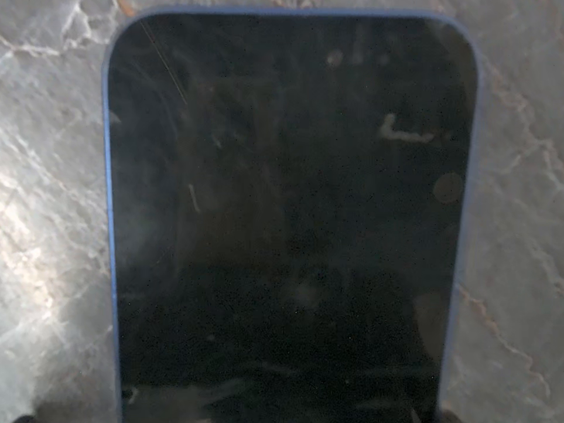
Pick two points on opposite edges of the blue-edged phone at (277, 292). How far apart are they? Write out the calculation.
True size ≈ 7.3 cm
Opposite edges: (112, 292), (453, 292)
Apparent size = 453 - 112 = 341 px
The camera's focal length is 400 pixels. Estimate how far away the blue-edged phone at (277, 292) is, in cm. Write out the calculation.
Depth = focal length × true size / apparent size = 400 × 7.3 / 341 = 8.6 cm
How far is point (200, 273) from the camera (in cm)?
8.3
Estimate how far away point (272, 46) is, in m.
0.08
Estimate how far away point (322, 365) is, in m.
0.09
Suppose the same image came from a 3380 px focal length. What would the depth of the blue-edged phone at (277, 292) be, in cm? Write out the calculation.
Depth = focal length × true size / apparent size = 3380 × 7.3 / 341 = 72.4 cm
